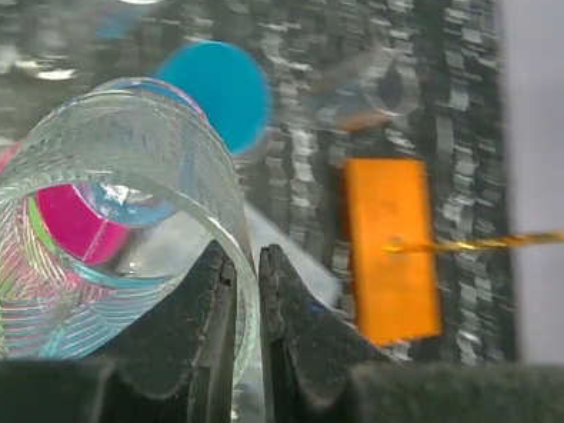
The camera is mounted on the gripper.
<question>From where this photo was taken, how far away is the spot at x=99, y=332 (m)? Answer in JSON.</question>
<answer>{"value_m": 0.166}</answer>
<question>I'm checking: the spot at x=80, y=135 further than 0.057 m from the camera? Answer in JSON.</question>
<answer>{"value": true}</answer>
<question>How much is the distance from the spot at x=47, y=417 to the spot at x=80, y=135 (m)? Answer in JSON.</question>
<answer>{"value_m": 0.116}</answer>
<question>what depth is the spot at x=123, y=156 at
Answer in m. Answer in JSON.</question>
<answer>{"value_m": 0.130}</answer>
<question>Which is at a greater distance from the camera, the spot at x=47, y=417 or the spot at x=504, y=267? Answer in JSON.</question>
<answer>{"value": "spot at x=504, y=267"}</answer>
